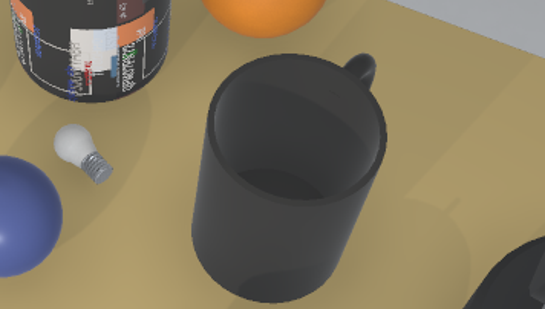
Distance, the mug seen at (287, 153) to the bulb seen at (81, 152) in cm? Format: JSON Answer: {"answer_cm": 10.1}
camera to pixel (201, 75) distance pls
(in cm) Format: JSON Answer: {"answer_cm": 58.1}
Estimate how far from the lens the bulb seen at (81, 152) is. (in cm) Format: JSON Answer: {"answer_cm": 52.9}
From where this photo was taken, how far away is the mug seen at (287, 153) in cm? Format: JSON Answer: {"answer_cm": 53.8}
